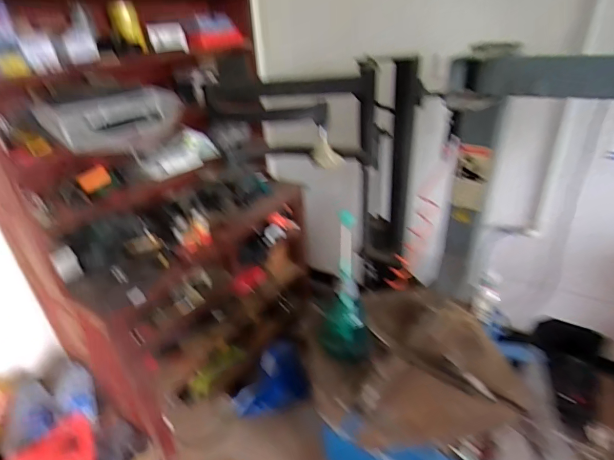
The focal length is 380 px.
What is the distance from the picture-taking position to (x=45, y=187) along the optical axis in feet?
3.810

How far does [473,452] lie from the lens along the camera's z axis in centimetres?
103.1

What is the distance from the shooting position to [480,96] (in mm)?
1025

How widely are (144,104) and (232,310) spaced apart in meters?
0.971

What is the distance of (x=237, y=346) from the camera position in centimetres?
177.0

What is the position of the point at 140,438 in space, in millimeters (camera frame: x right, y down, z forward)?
(-579, 728, 1333)

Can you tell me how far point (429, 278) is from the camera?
1.491 metres

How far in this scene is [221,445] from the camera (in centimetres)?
153.6

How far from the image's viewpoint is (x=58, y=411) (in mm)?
1229

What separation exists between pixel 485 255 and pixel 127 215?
1248 millimetres

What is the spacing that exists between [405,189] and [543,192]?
61.9 centimetres

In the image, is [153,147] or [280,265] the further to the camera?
[280,265]

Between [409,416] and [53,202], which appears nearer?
[409,416]

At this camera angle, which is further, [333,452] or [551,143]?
[551,143]

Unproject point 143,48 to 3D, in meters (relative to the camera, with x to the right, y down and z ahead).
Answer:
(-0.534, -0.591, 1.247)

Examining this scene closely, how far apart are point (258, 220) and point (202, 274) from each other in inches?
15.13

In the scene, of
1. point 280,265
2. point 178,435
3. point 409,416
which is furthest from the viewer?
point 280,265

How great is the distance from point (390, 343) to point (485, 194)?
0.593m

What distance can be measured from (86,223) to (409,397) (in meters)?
1.102

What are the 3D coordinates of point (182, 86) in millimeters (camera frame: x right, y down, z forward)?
(-510, -587, 1562)

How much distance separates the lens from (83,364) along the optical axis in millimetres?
1335

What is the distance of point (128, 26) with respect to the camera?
1.277 m

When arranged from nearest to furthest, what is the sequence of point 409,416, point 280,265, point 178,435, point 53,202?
point 409,416 → point 53,202 → point 178,435 → point 280,265
